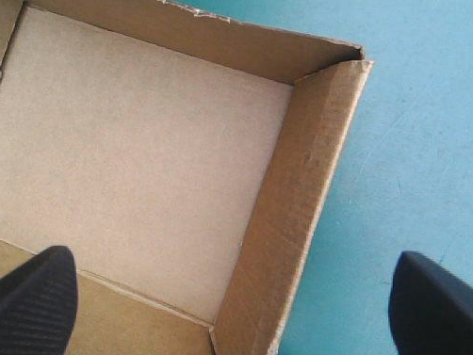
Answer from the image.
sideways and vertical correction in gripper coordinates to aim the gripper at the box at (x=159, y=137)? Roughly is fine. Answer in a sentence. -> Move 0.05 m left and 0.03 m down.
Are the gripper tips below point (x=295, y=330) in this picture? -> No.
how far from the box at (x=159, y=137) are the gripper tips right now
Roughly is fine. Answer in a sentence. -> It's 0.23 m.
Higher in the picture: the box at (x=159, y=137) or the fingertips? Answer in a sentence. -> The box at (x=159, y=137) is higher in the picture.
